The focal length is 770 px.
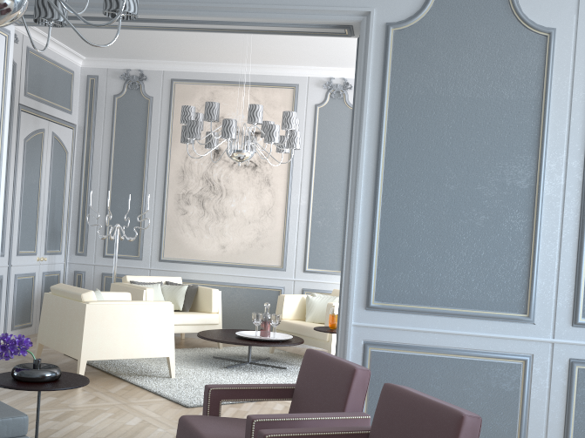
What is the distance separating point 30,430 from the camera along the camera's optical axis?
3.90 meters

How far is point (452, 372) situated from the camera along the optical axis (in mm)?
3815

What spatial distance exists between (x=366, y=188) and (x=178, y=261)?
13.7 ft

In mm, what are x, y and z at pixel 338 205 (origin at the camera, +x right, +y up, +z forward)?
(451, 135, 7559)

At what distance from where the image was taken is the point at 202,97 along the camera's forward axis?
777 centimetres

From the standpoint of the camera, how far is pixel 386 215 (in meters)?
3.88

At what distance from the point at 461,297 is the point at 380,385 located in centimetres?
60

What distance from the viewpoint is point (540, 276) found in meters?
3.78

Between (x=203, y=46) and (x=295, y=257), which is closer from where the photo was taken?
(x=203, y=46)

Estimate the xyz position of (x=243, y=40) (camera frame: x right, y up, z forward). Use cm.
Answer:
(-42, 154, 673)

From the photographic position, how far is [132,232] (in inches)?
308

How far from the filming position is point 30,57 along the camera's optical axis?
22.6 ft

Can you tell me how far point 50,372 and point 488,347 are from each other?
2068 millimetres

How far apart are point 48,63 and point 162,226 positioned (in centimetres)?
188

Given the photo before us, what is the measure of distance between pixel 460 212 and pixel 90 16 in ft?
7.29

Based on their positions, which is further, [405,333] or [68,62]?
[68,62]

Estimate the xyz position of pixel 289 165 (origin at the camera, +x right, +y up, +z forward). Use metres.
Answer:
(-0.03, 0.52, 7.63)

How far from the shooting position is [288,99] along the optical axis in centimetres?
766

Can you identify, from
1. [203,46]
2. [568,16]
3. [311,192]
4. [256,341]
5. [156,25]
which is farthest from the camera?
[311,192]

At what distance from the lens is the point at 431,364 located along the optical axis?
3.83 metres

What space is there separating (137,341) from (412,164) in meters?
2.48

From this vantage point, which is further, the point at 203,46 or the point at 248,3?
the point at 203,46

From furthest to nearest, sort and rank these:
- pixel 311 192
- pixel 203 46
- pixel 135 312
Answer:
pixel 311 192 → pixel 203 46 → pixel 135 312
